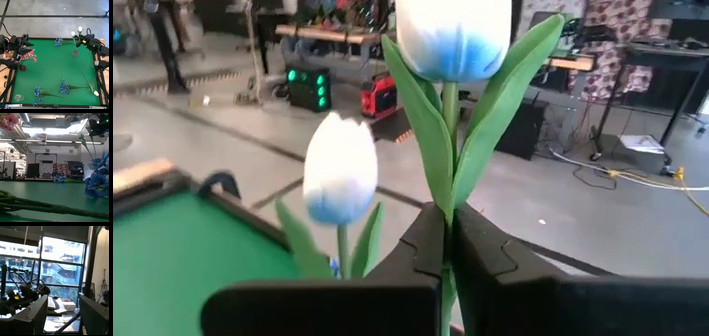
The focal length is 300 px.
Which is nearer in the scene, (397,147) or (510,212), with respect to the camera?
(510,212)

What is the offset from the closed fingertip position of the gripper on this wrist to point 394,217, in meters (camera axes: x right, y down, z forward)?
(-0.104, 0.299, 1.776)

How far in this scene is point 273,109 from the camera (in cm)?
337.8

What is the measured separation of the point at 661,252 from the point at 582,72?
142.4cm

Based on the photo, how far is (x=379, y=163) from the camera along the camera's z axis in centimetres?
245.1

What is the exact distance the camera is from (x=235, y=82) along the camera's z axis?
4.104m

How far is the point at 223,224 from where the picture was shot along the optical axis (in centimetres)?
53.6

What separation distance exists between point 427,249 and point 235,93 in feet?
14.220

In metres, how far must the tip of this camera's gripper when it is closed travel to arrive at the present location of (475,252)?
0.040

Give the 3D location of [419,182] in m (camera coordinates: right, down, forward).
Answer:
(0.074, 0.123, 2.242)

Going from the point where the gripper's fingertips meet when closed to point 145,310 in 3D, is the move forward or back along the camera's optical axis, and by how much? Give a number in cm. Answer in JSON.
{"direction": "forward", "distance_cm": 28.3}

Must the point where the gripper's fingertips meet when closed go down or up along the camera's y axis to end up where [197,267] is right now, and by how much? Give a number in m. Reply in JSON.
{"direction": "down", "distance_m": 0.135}

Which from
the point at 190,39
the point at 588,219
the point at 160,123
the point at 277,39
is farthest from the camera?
the point at 190,39

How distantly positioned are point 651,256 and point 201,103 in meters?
4.241

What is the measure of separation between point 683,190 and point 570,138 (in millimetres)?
889

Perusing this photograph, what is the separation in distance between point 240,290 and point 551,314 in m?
0.039

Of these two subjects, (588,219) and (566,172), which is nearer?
(588,219)

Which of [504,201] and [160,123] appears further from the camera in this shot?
[160,123]

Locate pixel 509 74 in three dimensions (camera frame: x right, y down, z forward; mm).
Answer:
(33, -30, 99)

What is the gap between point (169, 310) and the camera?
0.392 meters

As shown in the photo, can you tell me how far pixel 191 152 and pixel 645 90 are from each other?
4737mm

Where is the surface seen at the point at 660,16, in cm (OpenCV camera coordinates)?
(190.7, -112.2, 228.0)

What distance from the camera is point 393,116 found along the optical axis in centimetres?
335.8

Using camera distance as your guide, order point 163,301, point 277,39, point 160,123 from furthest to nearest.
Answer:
point 277,39
point 160,123
point 163,301

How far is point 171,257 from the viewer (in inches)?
18.45

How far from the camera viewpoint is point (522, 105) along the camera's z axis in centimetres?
246.8

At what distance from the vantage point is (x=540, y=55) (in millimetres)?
102
